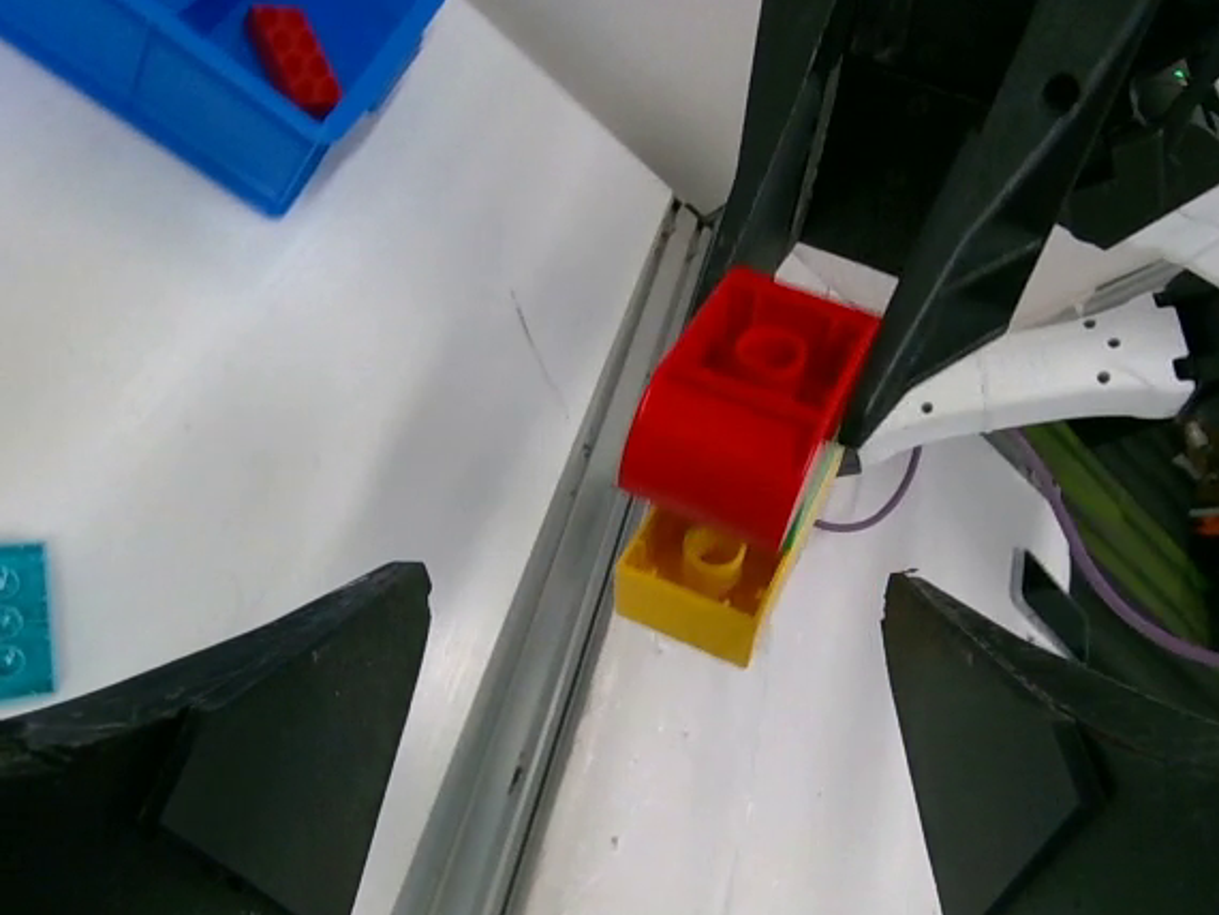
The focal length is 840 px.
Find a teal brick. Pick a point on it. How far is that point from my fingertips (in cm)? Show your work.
Where the fingertips would meet: pixel (650, 589), depth ≈ 14.9 cm
Teal brick: pixel (20, 610), depth ≈ 33.4 cm
Ahead = object depth - fingertip depth = 33.4 - 14.9 = 18.5 cm
Right of the fingertips ≈ -26.1 cm
Down from the fingertips ≈ 3.0 cm
Straight-line distance = sqrt(ahead^2 + right^2 + down^2) = sqrt(18.5^2 + (-26.1)^2 + 3.0^2) = 32.1 cm
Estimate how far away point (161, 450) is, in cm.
40.4
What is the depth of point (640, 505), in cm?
61.0
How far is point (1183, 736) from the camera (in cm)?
7.7
